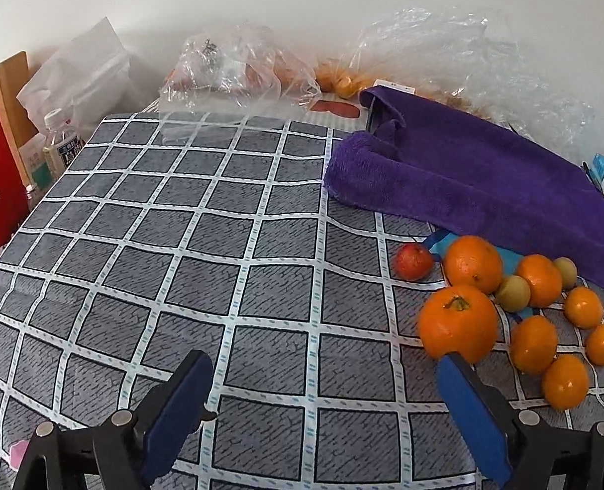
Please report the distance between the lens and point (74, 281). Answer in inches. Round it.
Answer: 6 inches.
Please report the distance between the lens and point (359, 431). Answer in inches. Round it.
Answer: 4 inches.
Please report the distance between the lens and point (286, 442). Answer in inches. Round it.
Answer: 4 inches.
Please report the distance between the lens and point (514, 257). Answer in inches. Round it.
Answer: 8 inches.
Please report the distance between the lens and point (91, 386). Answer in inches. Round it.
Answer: 4 inches.
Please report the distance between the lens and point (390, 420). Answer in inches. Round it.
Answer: 5 inches.
